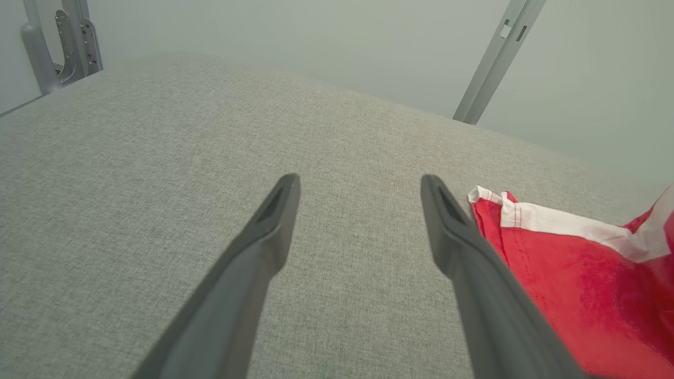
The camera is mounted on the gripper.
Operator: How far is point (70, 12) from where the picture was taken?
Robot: 65.6 cm from the camera.
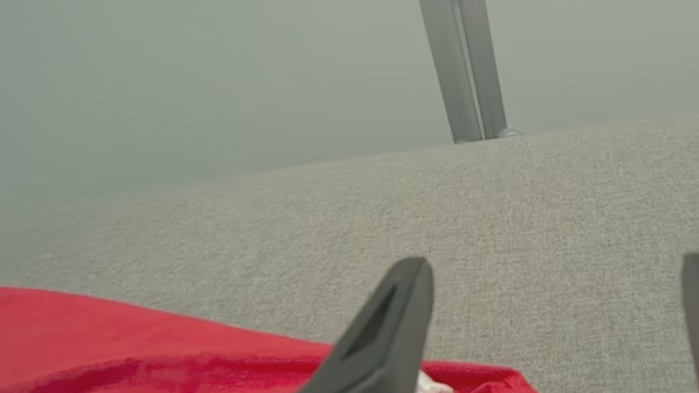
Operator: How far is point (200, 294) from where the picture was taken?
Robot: 37.2 cm from the camera.
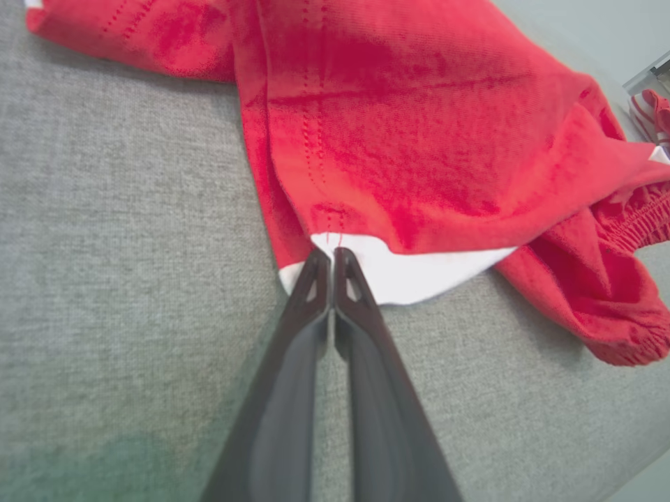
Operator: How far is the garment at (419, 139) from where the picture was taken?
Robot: 11.9 cm from the camera.
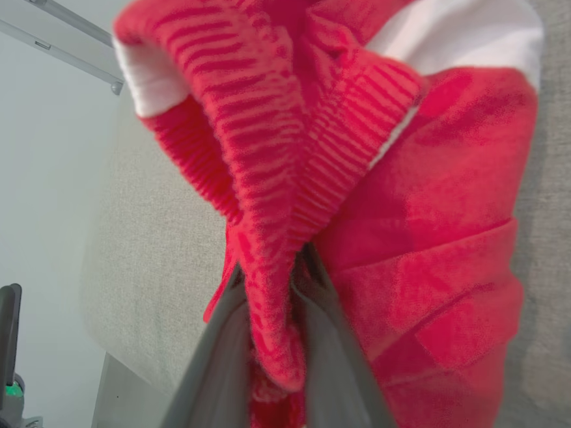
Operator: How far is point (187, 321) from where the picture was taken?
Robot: 24.7 cm from the camera.
